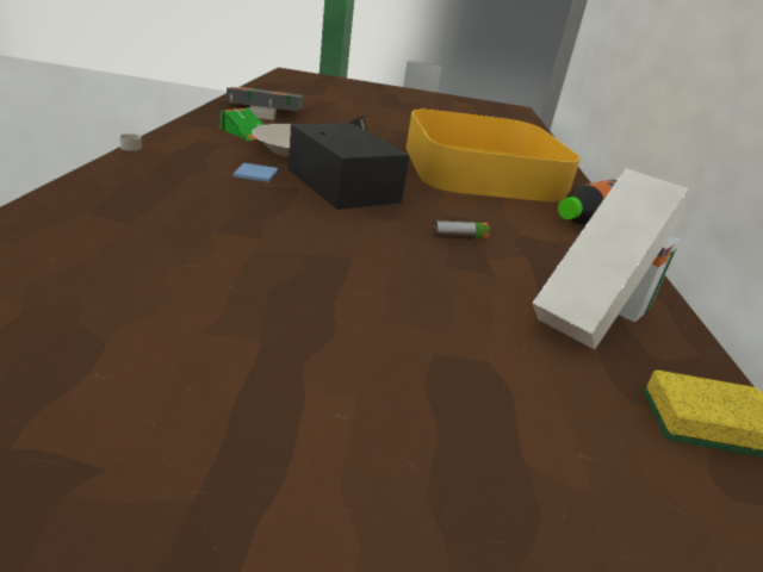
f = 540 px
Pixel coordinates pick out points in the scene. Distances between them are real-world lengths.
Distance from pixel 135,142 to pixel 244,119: 0.223 meters
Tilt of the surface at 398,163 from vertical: 0 degrees
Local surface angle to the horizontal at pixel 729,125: 90 degrees
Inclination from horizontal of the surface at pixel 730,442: 89 degrees
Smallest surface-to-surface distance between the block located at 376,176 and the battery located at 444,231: 0.098 meters
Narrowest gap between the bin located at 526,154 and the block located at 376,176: 0.091 meters
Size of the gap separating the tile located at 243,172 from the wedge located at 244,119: 0.139 meters
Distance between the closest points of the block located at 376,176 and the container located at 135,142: 0.224 meters
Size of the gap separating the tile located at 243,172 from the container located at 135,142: 0.159 meters
